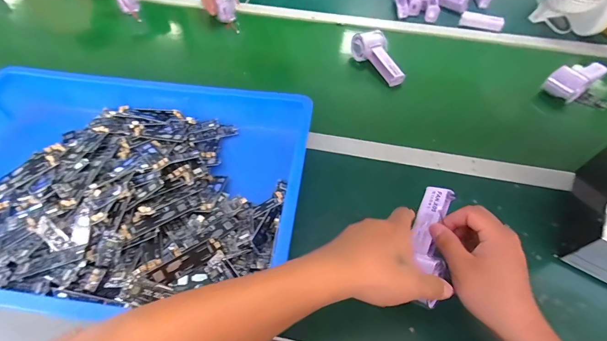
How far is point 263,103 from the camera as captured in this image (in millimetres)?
502

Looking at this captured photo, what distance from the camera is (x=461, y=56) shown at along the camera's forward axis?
88.4 centimetres

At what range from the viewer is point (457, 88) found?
1010mm

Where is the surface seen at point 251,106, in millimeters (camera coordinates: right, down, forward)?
(-89, -108, 515)

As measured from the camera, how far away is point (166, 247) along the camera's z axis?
0.377m

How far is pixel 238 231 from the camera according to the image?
405 millimetres

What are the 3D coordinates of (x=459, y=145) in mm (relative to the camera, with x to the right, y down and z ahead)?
(616, -99, 1213)

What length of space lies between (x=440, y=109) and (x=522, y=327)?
968 mm

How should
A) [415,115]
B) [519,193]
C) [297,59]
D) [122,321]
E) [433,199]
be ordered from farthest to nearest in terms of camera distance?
1. [415,115]
2. [297,59]
3. [519,193]
4. [433,199]
5. [122,321]

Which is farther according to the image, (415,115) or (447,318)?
(415,115)

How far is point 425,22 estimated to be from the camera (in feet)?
2.648

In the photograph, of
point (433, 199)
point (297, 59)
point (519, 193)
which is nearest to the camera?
point (433, 199)

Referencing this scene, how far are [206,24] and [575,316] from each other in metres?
1.227

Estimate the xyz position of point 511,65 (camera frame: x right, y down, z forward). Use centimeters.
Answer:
(55.1, -27.9, 81.4)

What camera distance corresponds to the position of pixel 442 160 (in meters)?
0.537

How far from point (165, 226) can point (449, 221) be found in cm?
35.2

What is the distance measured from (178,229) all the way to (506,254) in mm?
375

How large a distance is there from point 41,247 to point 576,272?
71.8 cm

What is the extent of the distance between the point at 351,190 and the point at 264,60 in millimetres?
804

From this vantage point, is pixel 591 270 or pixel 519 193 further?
pixel 519 193

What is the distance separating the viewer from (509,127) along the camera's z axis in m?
1.009

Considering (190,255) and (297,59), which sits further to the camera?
(297,59)

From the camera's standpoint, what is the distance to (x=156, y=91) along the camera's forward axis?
1.779 ft
